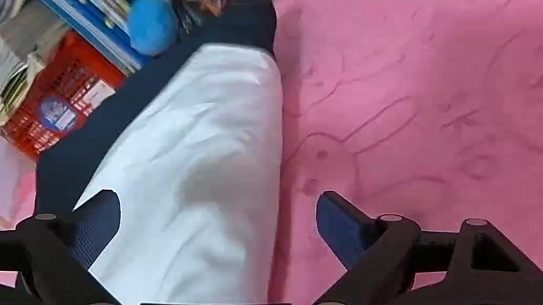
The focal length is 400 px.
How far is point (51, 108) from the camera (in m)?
0.653
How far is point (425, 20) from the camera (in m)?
0.195
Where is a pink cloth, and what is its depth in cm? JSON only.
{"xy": [453, 59], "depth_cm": 16.3}
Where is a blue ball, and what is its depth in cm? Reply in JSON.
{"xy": [153, 21], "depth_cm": 48.3}
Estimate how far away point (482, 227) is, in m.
0.075
